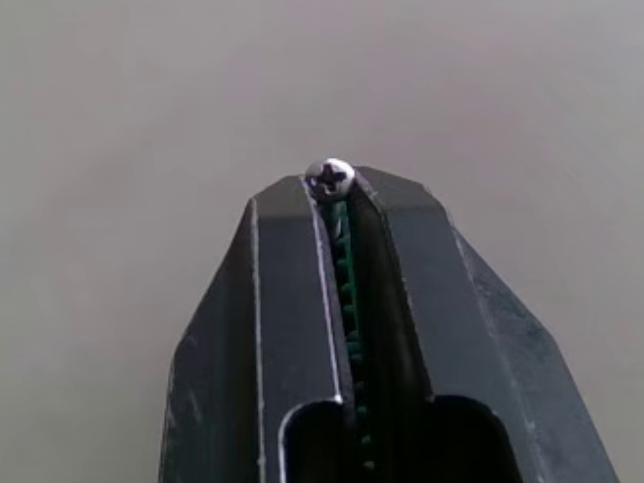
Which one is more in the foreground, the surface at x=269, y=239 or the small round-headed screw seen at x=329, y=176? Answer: surface at x=269, y=239
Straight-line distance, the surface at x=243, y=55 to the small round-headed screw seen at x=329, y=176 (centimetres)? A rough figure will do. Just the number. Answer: 4
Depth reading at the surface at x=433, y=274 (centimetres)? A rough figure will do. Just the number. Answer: 7
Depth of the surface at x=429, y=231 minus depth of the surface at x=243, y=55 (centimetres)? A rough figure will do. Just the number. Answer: -5
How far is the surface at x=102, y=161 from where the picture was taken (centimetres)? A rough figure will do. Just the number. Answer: 12
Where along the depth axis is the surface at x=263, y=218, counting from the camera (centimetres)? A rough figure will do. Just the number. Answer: 8
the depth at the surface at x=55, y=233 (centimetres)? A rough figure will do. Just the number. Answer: 12
